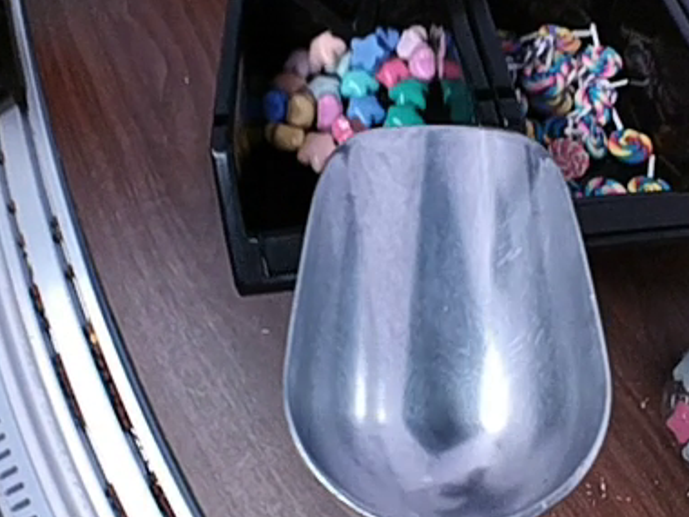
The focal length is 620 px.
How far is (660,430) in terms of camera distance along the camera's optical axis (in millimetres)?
306

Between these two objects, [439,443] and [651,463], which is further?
[651,463]

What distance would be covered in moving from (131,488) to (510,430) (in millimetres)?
298

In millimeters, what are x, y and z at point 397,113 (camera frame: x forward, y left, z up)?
(341, -29, 82)

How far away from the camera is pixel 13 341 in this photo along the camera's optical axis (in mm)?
369

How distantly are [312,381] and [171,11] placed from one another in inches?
15.66

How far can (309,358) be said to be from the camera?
0.372 ft

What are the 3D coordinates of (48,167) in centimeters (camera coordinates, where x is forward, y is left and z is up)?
(40.3, 21.3, 6.2)

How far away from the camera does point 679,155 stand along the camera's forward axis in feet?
0.964

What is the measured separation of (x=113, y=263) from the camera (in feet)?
1.235

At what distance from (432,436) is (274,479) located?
0.243m

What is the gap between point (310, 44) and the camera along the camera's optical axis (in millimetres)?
359

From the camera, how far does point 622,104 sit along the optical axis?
0.338 meters

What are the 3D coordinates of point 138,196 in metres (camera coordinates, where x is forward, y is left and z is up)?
(0.387, 0.135, 0.039)

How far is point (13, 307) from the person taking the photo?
375 mm

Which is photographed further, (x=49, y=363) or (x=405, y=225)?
(x=49, y=363)

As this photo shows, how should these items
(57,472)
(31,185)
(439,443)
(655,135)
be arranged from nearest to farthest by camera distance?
(439,443) < (655,135) < (57,472) < (31,185)

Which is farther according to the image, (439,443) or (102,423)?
(102,423)

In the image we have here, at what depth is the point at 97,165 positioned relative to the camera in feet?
1.304

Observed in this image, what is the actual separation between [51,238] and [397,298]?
0.338 metres

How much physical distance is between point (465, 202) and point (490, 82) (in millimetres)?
148

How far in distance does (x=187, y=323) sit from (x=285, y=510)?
122 millimetres

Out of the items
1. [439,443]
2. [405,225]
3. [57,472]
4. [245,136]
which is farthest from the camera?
[57,472]
